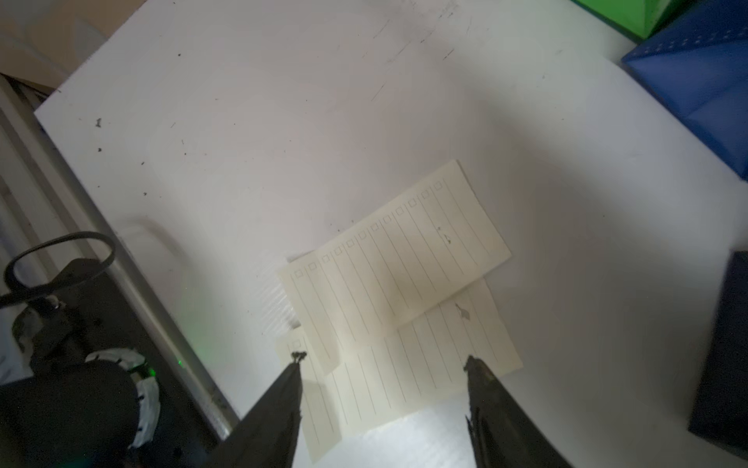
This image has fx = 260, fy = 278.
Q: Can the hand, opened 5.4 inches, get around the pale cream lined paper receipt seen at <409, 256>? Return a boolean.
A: True
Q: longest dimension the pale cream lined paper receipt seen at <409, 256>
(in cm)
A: around 13.8 centimetres
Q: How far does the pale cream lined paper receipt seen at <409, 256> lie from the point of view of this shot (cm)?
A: It's about 17.2 centimetres away.
